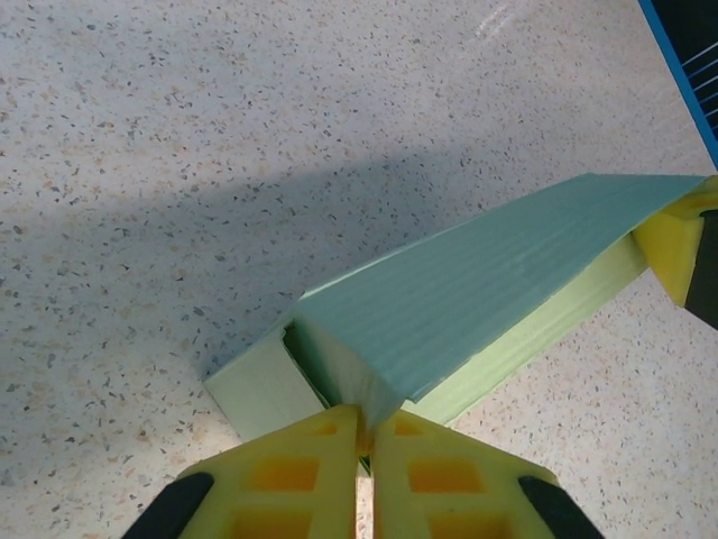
For the spot at pixel (333, 300) versus the spot at pixel (692, 49), closer to the camera is the spot at pixel (333, 300).
Measured from the camera, the closer of the spot at pixel (272, 26) and the spot at pixel (610, 138) is the spot at pixel (272, 26).
From the lens, the spot at pixel (649, 316) is about 34.3 cm away.
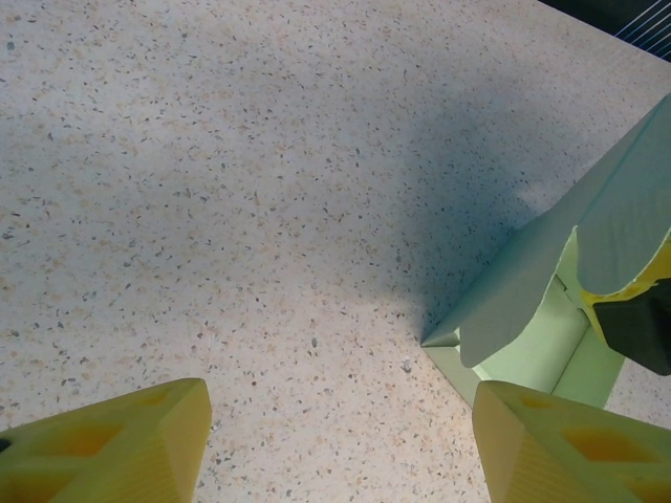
For the spot at pixel (495, 33) versus the spot at pixel (63, 369), closer to the camera is the spot at pixel (63, 369).
Measured from the camera, the closer of the spot at pixel (546, 80) and the spot at pixel (110, 323) is the spot at pixel (110, 323).
From the lens, the spot at pixel (366, 281) is about 26.6 cm away.
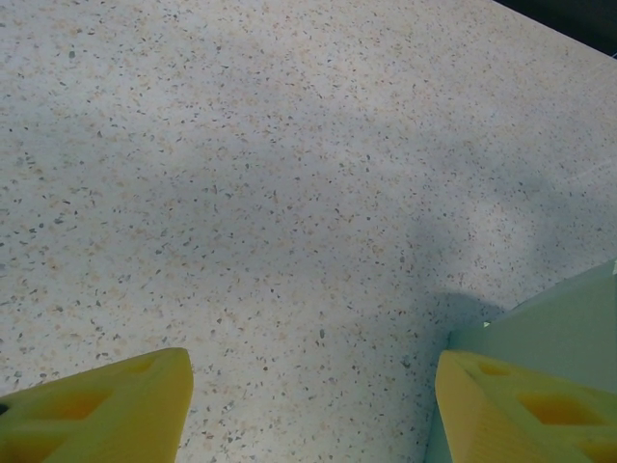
For the spot at pixel (541, 242) versus the spot at pixel (35, 68), closer to the camera is the spot at pixel (35, 68).
Measured from the camera, the closer of the spot at pixel (202, 251) and the spot at pixel (349, 19) is the spot at pixel (202, 251).
From the lens, the spot at pixel (427, 92) is about 35.0 cm away.
